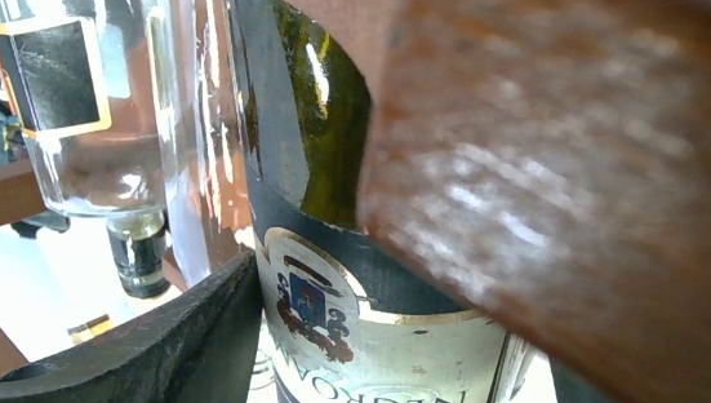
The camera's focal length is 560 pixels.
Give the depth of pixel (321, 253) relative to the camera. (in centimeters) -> The depth is 9.3 cm.
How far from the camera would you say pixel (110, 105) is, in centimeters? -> The depth is 24.8 cm.
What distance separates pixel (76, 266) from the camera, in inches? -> Pixel (76, 266) sits about 33.8 in away.
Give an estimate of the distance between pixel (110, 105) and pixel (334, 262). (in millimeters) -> Somewhere around 191 mm.
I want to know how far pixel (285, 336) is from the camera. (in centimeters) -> I'd say 9.2 cm.
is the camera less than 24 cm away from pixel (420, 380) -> yes
